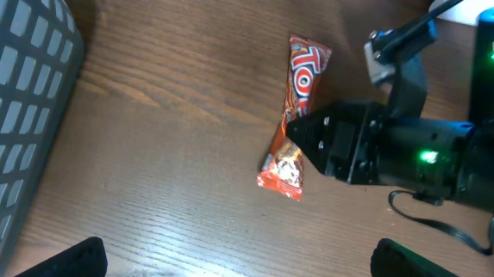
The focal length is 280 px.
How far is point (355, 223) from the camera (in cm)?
33.1
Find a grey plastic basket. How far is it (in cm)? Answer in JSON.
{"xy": [21, 47], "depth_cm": 20.3}
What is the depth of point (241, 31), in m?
0.323
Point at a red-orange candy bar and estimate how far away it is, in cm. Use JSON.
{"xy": [280, 176], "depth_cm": 30.3}
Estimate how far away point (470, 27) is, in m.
0.333
